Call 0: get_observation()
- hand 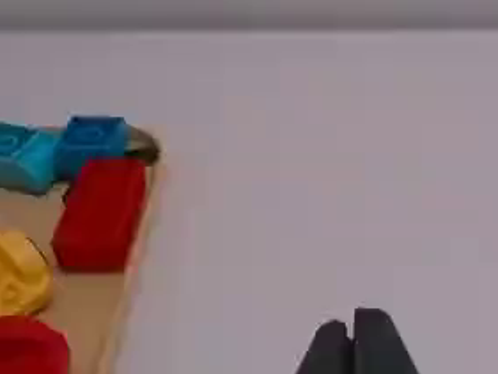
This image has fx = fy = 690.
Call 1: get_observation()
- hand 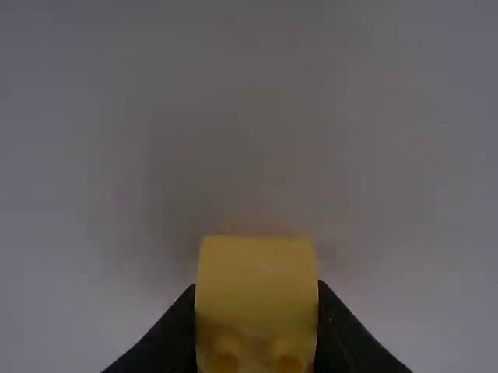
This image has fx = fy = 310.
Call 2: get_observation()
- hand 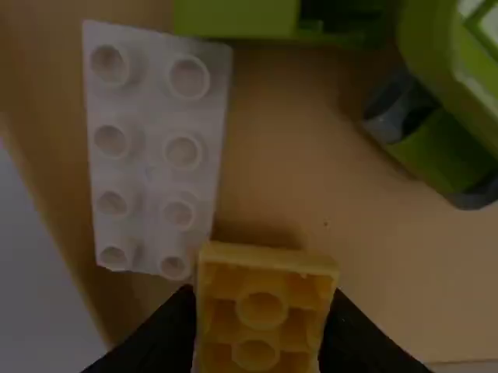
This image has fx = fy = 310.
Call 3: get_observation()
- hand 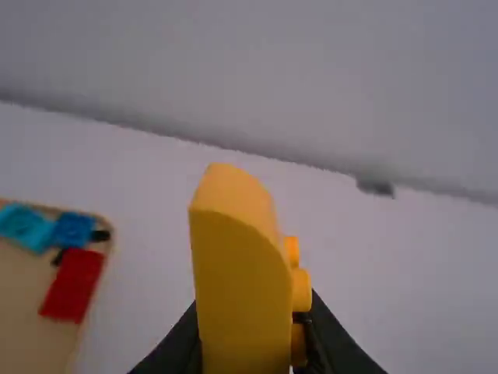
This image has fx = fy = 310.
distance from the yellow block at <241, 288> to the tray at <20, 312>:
318 millimetres
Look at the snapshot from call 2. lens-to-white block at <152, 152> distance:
76 millimetres
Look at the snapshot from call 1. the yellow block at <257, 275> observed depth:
82 millimetres
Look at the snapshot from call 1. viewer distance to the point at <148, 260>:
100 millimetres
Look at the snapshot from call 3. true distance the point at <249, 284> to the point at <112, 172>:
381 millimetres
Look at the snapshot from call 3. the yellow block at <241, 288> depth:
60 millimetres
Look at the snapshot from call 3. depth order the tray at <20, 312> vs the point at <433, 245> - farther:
The point at <433, 245>
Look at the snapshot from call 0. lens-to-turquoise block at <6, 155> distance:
413 millimetres
